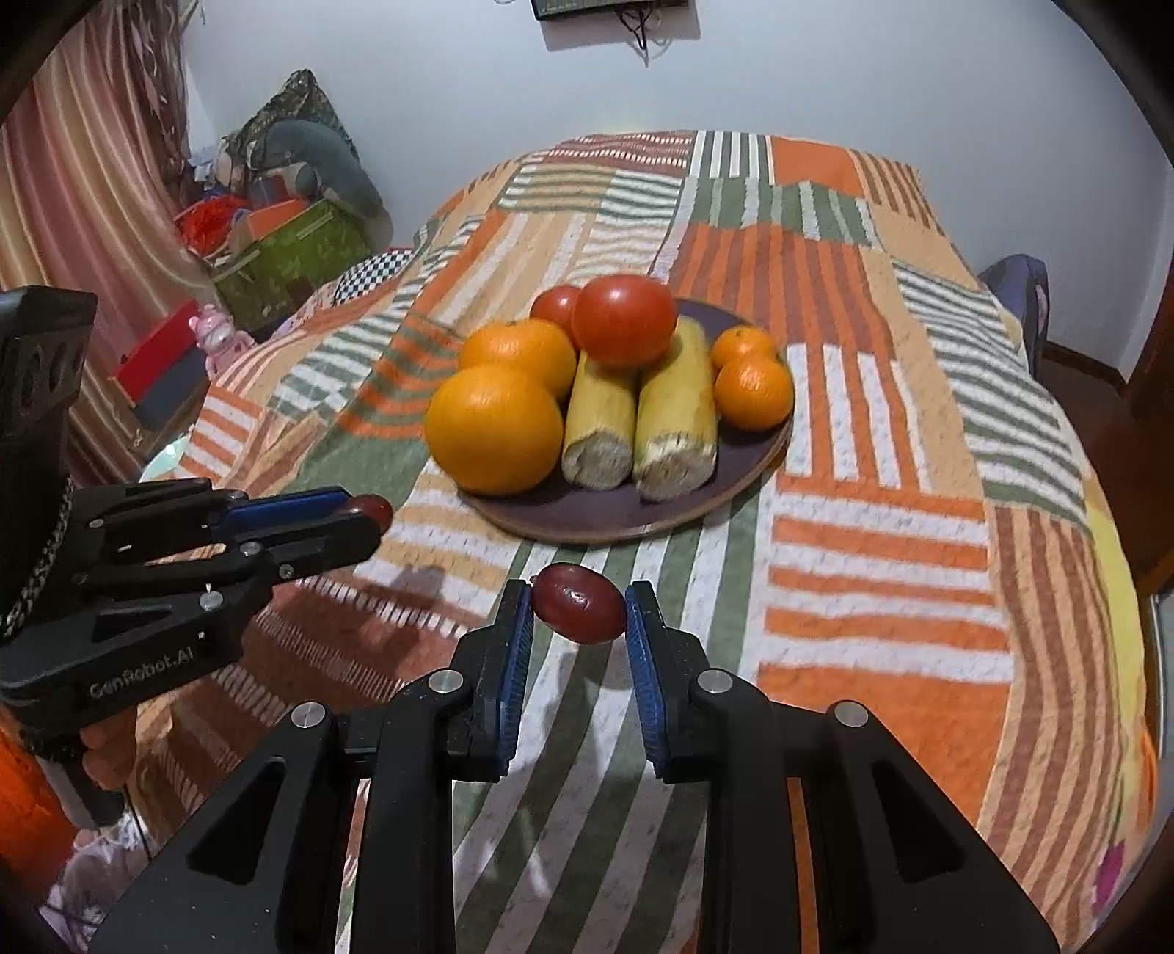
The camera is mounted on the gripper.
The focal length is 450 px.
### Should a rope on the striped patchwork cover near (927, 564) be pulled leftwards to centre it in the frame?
yes

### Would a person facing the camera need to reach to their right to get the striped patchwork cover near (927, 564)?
no

